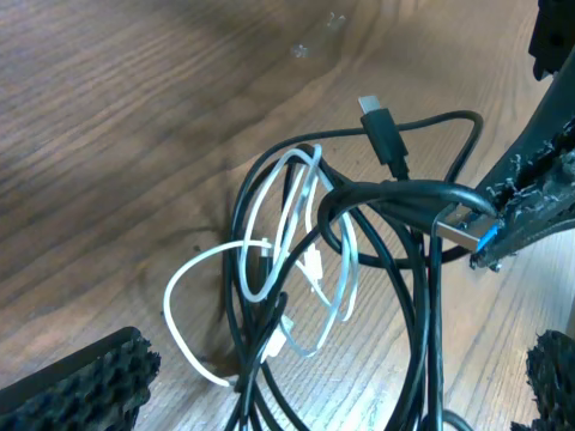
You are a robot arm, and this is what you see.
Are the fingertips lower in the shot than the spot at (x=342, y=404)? No.
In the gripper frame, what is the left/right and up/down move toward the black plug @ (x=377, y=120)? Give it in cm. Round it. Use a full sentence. The gripper is lined up with the black plug @ (x=377, y=120) once it moves 1 centimetre to the right and 4 centimetres up.
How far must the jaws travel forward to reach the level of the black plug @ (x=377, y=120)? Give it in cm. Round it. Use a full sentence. In the gripper's forward direction, the gap from the tips to the black plug @ (x=377, y=120) measures 7 centimetres.
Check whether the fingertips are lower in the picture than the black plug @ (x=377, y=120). Yes.
